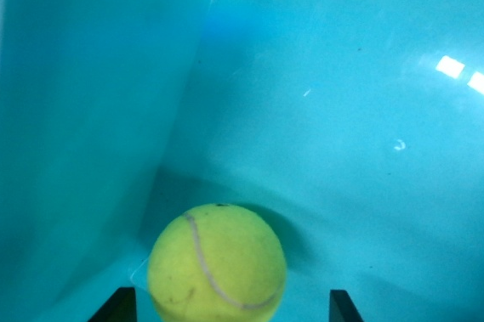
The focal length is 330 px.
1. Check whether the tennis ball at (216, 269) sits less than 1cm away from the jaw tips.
no
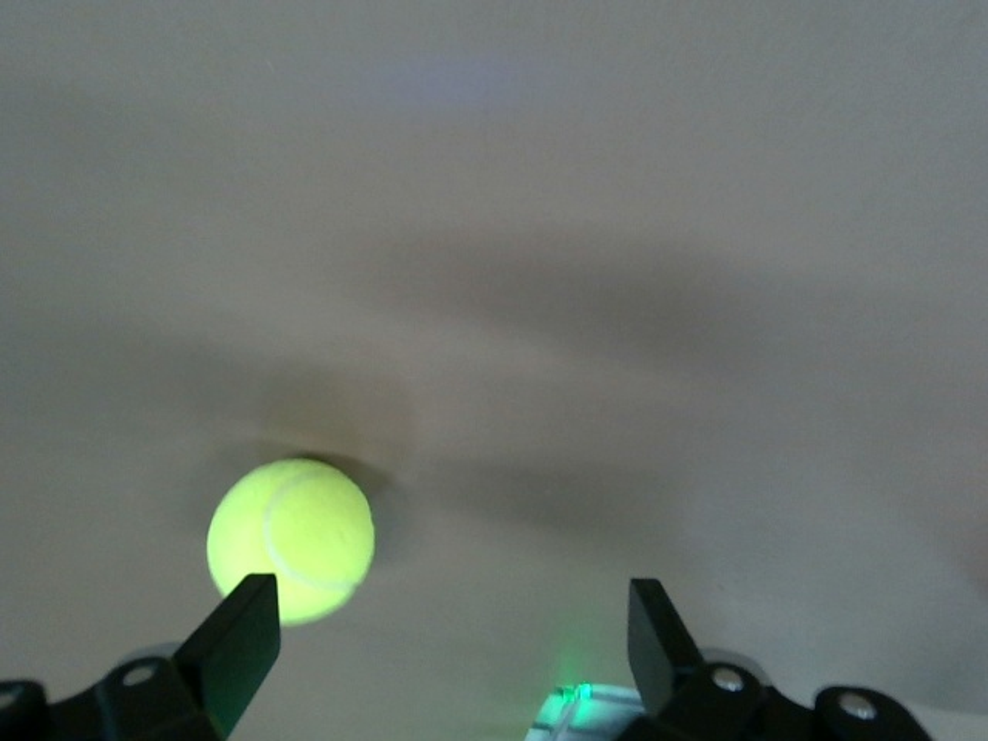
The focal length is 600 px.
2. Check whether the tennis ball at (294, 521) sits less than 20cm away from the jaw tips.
yes
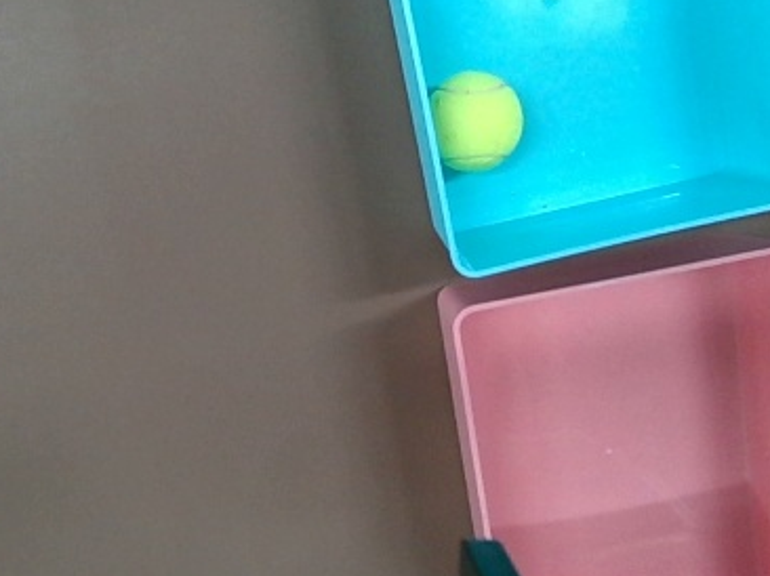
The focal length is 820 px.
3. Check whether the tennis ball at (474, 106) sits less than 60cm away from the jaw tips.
yes
